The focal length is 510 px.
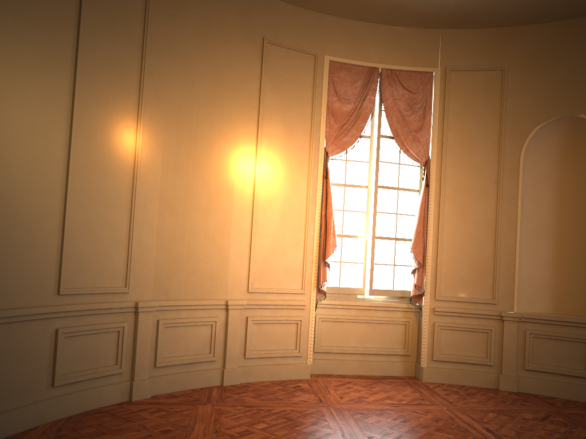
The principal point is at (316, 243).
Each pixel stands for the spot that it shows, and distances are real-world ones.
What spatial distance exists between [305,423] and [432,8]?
4625 mm

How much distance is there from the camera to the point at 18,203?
3.57 metres

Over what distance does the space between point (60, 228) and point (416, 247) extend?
3.78m

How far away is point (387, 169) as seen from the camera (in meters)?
6.22

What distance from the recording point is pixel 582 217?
595cm

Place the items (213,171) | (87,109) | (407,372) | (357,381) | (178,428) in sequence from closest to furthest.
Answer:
(178,428) → (87,109) → (213,171) → (357,381) → (407,372)

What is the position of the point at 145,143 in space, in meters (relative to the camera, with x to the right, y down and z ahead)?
(-1.57, -0.92, 4.66)

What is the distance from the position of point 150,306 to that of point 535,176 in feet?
15.2

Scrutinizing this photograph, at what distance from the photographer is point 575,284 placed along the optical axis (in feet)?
19.5

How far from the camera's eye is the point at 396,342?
6.25 metres

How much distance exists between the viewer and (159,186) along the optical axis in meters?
4.79

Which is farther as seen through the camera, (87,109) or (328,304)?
(328,304)

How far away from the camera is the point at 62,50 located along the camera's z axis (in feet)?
12.8

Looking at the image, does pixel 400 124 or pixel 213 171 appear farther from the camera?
pixel 400 124

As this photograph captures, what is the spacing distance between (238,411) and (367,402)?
1.28 metres

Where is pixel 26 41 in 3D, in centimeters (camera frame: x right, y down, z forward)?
(-204, -142, 357)

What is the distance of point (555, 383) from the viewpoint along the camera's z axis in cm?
558

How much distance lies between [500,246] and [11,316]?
4.92 m

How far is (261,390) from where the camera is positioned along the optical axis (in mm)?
5158

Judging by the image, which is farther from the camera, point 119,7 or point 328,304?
point 328,304

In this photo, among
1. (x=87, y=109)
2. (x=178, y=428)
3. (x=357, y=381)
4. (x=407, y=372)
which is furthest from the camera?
(x=407, y=372)

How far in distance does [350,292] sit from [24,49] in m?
4.09

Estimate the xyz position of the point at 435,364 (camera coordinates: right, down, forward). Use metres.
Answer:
(1.41, 1.45, 6.00)
